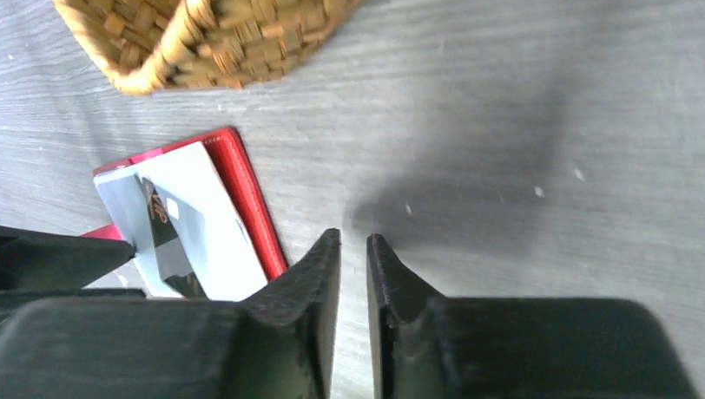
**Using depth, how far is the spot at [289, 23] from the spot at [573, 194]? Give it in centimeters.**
About 9.0 cm

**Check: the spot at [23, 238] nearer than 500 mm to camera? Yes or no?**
Yes

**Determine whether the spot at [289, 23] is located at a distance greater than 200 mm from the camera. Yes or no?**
No

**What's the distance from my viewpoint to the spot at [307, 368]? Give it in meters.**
About 0.076 m

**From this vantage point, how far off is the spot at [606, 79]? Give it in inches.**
About 3.6 in

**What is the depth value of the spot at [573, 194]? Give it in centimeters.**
About 10.5 cm

